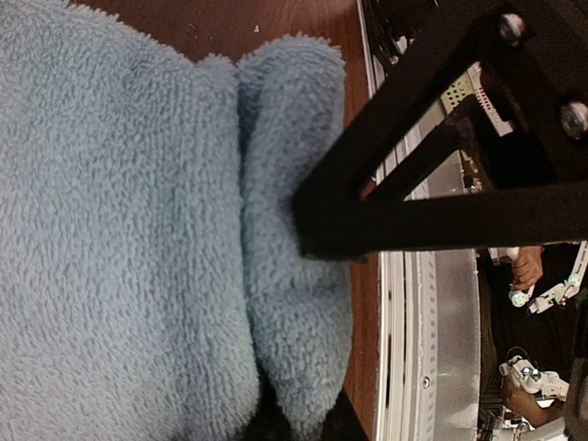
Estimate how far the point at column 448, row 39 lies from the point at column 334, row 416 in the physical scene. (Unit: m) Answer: 0.090 m.
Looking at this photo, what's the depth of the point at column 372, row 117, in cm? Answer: 6.3 cm.
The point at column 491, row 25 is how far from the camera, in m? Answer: 0.048 m.
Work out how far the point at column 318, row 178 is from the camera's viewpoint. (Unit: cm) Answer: 7.1 cm.
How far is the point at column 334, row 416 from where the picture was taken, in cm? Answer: 6.8 cm.
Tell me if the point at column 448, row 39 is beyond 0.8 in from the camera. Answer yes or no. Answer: Yes.
